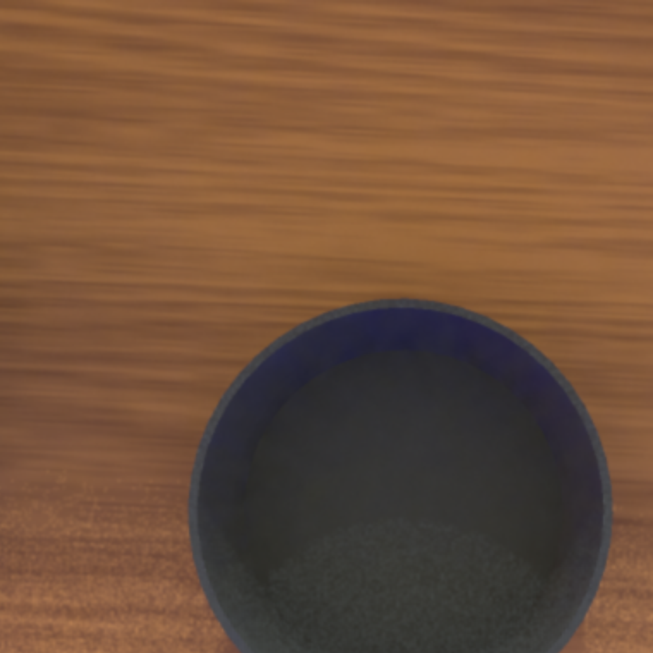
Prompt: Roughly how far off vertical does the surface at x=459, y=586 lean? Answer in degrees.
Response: 90

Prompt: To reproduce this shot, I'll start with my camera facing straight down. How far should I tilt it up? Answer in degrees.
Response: 11

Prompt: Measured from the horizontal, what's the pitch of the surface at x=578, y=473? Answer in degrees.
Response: 80

